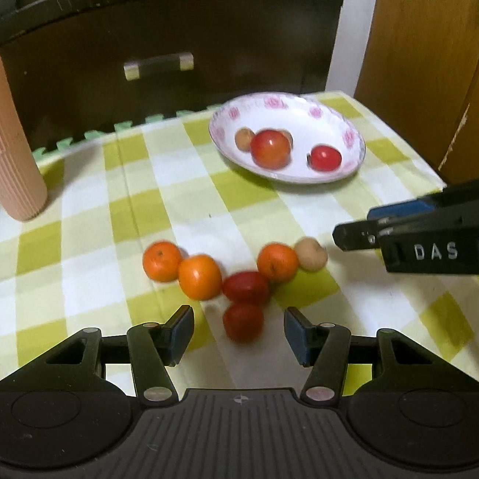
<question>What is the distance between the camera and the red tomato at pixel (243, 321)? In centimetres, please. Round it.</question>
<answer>18 cm.</answer>
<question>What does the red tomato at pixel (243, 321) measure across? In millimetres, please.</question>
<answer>29 mm.</answer>
